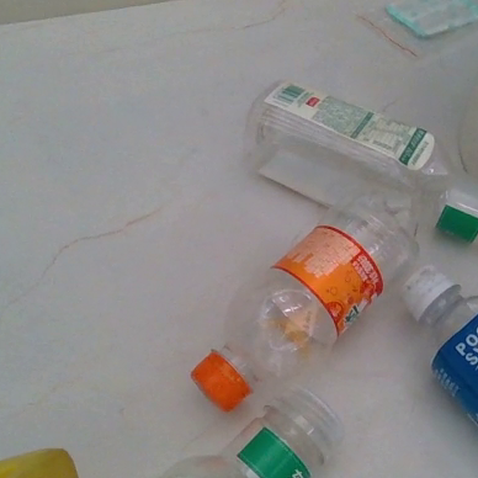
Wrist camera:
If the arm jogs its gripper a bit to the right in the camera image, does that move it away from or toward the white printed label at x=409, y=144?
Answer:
Toward.
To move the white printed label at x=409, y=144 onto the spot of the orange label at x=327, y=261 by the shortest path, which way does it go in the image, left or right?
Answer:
Left.
